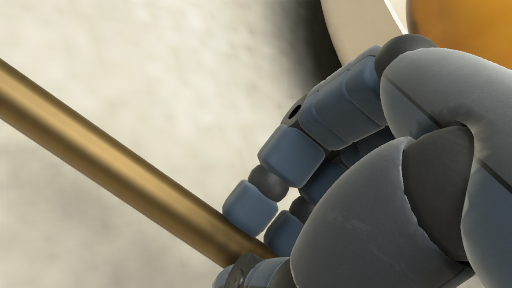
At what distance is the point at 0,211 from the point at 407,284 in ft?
0.482

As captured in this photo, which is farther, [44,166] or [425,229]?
[44,166]

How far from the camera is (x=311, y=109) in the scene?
133mm

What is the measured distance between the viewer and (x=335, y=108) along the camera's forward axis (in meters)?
0.126

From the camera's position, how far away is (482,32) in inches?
7.44

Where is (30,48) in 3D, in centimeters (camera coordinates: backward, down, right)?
(-19.4, -4.3, -10.2)

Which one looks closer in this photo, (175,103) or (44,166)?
(44,166)

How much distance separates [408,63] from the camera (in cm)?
9.7

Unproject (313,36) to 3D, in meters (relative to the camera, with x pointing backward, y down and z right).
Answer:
(-0.340, -0.085, 0.046)

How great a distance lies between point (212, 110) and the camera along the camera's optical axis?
24.2 centimetres

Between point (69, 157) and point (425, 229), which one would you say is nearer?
point (425, 229)

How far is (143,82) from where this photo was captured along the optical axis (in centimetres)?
22.2

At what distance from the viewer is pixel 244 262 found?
0.121 meters

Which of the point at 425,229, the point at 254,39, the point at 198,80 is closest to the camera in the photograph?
the point at 425,229

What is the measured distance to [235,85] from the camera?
0.262m

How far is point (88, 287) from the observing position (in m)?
0.163

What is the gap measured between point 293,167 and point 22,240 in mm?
103

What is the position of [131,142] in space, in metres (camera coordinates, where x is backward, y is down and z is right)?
(-0.203, -0.001, -0.059)

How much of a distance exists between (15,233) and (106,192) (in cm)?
3.8

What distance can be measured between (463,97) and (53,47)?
0.186m

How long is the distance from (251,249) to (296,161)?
32mm

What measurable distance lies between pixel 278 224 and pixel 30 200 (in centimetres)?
9.6

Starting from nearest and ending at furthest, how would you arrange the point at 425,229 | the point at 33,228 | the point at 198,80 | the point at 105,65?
the point at 425,229
the point at 33,228
the point at 105,65
the point at 198,80
